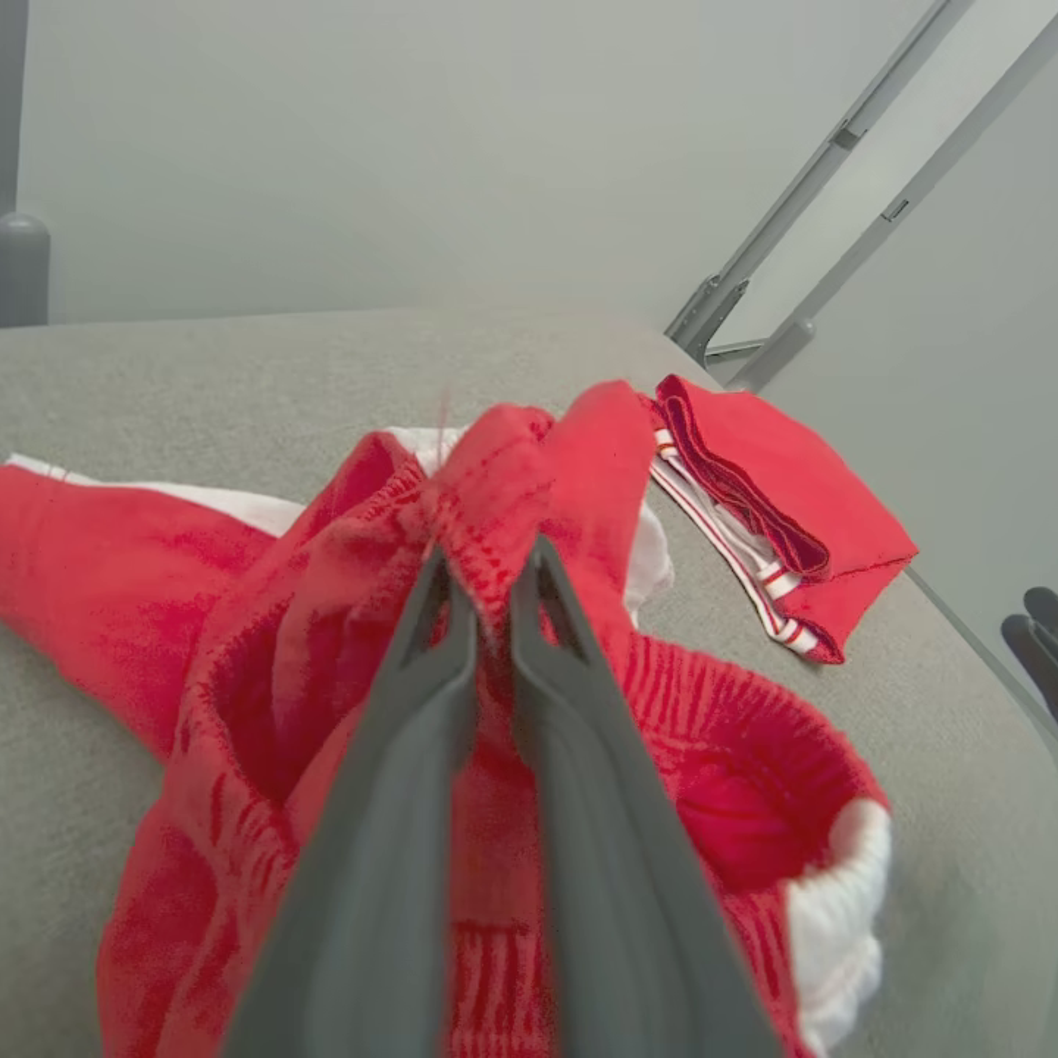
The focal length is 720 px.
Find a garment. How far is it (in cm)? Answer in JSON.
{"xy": [808, 538], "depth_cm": 37.9}
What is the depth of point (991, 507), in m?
0.984
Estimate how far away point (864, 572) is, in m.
0.455
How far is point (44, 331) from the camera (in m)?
0.312
